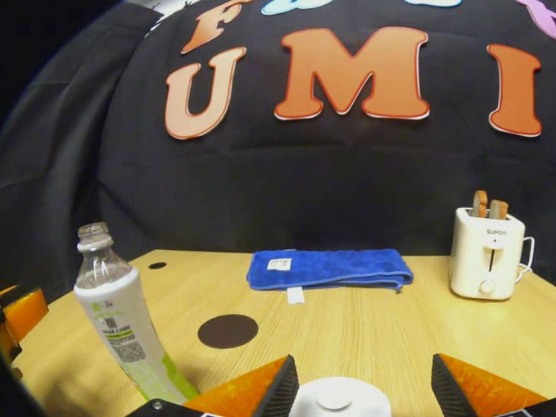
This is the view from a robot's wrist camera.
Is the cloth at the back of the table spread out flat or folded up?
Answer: The cloth is folded up.
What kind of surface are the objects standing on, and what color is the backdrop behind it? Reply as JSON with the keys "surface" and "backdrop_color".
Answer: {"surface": "light wooden table", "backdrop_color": "black"}
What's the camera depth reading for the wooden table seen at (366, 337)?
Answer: 296 mm.
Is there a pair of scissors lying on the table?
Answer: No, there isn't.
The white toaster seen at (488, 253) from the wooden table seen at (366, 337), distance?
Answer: 264 mm.
